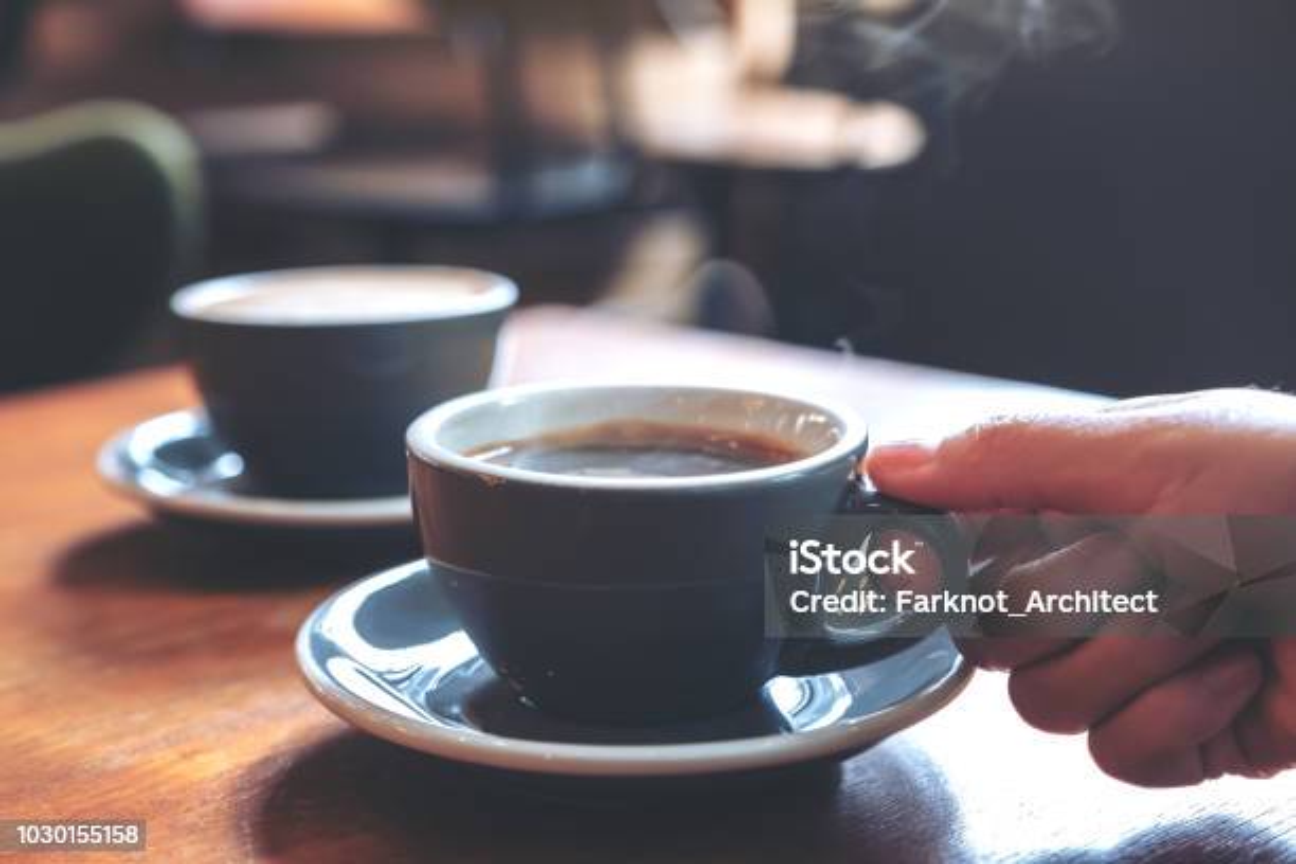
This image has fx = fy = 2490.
(1) What's the depth of the cup rim located at x=630, y=483 in this frame in cm? Digits only.
Solution: 53.8
(2) What's the distance from my viewpoint to the point at x=73, y=519 in cm? Digits only.
Solution: 78.7
(3) The blue ceramic cup in background located at x=337, y=365 is how far from the camera in cm? Digits only.
Solution: 74.3
(4) the depth at the saucer rim located at x=613, y=750 in cm? Digits only.
Solution: 52.1
